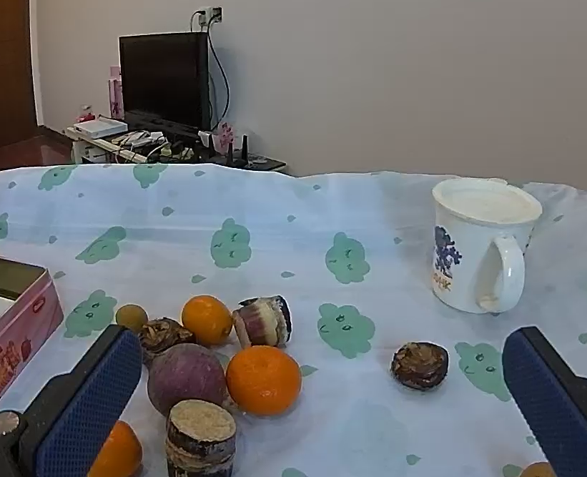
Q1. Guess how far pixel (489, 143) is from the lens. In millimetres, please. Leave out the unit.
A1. 1194

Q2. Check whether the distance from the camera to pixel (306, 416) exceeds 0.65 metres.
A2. No

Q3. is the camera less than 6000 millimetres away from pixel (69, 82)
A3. Yes

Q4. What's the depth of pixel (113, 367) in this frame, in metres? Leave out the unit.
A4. 0.098

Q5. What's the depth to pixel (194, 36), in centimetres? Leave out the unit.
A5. 170.2

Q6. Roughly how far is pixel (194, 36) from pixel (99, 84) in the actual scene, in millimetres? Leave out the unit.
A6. 1389

